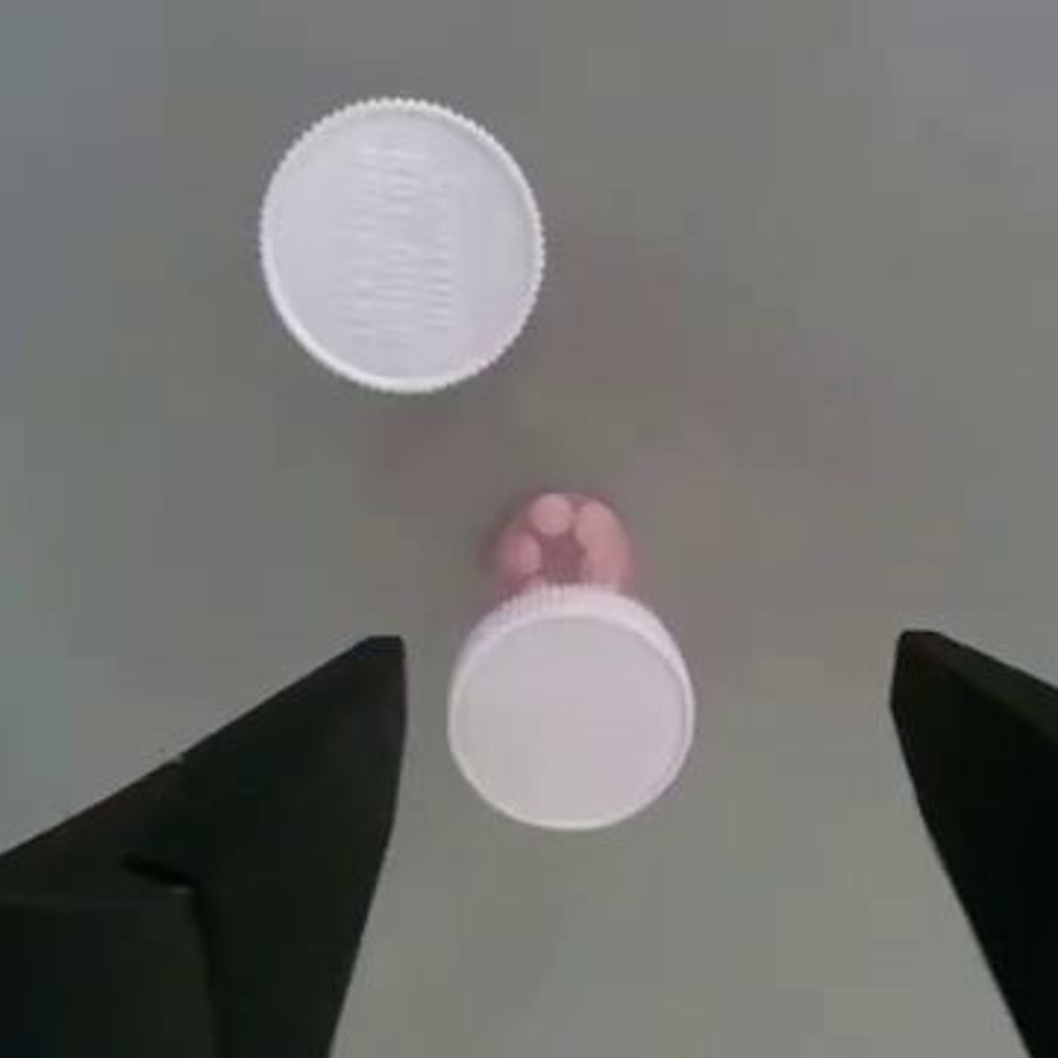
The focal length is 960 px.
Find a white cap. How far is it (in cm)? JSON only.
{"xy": [401, 221], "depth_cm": 8.6}
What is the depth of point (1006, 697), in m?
0.084
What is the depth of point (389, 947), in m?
0.177
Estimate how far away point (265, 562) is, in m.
0.157
